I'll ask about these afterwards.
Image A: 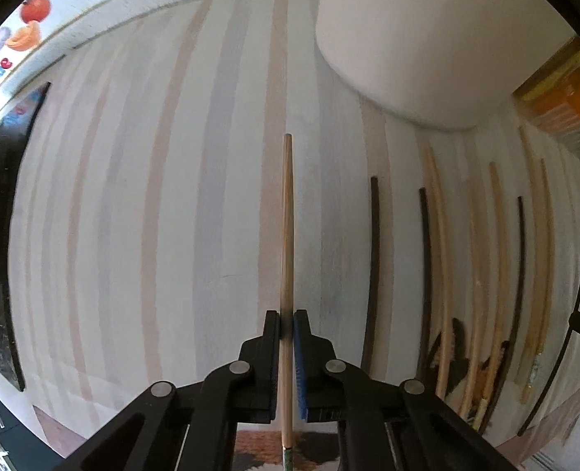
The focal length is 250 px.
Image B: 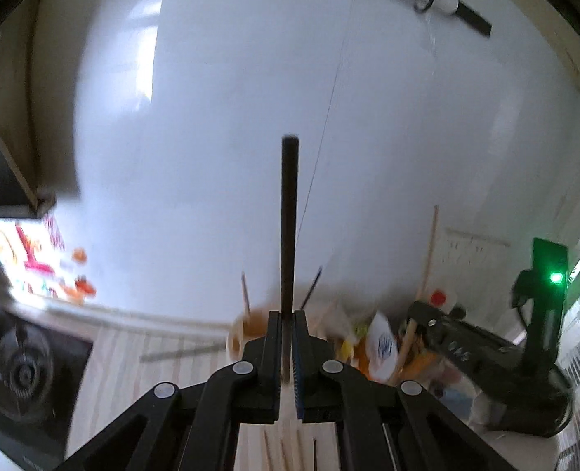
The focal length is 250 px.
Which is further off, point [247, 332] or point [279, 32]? Point [247, 332]
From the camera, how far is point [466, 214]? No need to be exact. 354 mm
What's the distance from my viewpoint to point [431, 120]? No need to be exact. 274 mm
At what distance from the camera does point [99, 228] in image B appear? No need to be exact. 306 mm
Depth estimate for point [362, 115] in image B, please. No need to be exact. 272 mm
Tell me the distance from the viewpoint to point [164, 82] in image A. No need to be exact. 143 mm
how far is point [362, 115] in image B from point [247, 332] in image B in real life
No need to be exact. 320 mm
